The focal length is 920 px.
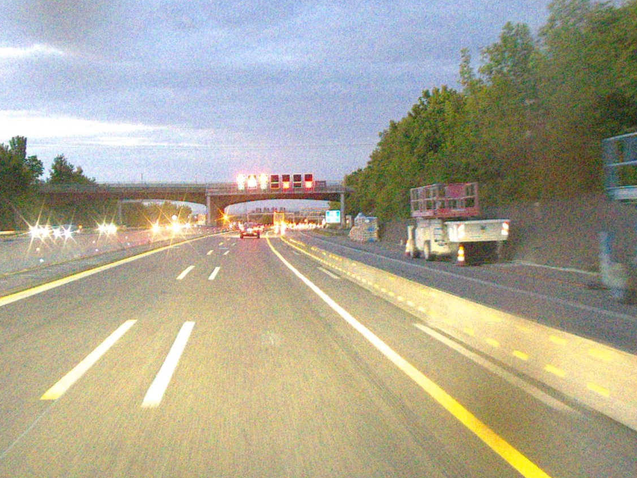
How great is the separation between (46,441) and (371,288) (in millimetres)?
14601

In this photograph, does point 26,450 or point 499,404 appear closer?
point 26,450

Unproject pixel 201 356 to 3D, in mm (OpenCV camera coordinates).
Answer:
(-1356, 1295, 10585)

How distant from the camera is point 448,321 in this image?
12.5 metres

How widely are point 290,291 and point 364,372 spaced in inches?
430

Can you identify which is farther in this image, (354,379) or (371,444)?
(354,379)

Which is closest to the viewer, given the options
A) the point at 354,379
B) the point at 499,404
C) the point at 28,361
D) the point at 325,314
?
the point at 499,404

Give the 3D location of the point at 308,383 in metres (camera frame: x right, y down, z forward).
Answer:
(-0.10, 1.32, 8.83)

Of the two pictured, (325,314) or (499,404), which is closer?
(499,404)

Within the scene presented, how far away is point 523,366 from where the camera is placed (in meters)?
9.61

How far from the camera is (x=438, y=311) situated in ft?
45.3

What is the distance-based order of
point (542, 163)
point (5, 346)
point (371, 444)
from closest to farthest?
point (371, 444) → point (5, 346) → point (542, 163)

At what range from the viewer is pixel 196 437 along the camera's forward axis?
6680mm

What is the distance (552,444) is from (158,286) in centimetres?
1602

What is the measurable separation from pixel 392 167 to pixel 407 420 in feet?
226

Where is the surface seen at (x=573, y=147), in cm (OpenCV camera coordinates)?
(908, -311, 3334)

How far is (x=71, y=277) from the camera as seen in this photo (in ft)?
80.1

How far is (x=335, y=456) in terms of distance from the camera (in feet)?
20.1

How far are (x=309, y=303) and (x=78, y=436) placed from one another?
11.1m

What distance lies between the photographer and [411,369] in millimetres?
9770

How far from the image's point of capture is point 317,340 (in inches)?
474

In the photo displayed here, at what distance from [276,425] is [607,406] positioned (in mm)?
2673

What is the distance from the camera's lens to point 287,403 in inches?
311
